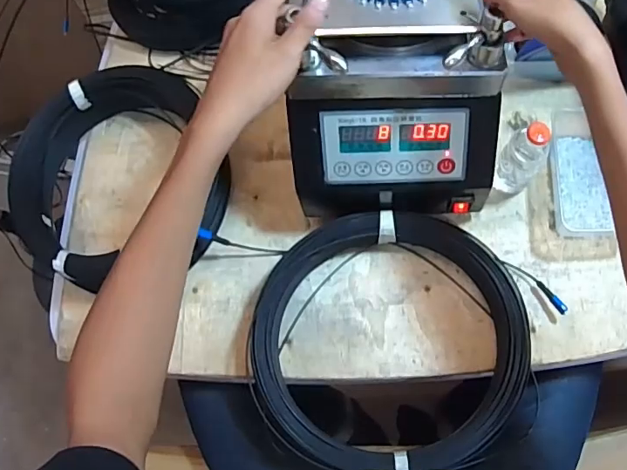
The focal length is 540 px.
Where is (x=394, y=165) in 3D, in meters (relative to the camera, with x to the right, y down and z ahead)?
(0.086, -0.073, 0.564)

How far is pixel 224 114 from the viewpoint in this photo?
0.39 metres

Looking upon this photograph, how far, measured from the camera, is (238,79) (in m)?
0.39

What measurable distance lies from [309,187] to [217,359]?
0.791ft

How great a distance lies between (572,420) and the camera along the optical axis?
0.63 metres

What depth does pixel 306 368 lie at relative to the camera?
0.63 meters

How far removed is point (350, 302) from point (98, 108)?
17.63 inches

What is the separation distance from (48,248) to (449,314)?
52.7cm

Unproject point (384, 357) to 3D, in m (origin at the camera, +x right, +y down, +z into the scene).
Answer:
(0.081, 0.148, 0.625)

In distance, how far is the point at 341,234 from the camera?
24.57 inches

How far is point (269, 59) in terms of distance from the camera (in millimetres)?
401

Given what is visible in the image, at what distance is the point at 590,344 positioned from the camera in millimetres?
595

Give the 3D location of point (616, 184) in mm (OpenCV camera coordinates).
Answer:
(229, -31, 360)

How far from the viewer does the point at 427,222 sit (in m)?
0.62

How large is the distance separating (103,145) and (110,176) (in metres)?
0.06

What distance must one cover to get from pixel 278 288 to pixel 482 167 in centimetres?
26.5

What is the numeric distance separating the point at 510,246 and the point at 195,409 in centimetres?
46.8

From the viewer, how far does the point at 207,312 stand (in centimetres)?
66.0
